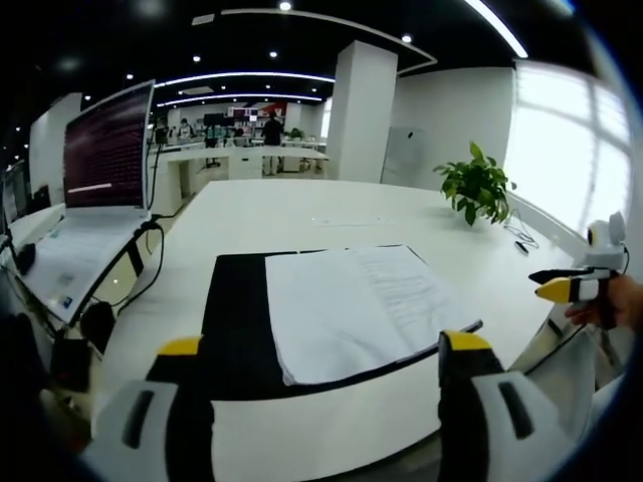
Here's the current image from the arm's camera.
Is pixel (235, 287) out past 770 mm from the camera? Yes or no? No.
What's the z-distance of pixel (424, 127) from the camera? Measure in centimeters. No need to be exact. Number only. 280
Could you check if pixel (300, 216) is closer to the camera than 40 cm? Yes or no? No.
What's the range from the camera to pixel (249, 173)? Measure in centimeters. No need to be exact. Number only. 220
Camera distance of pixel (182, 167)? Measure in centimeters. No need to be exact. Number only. 252
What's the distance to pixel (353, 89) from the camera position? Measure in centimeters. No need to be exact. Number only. 231
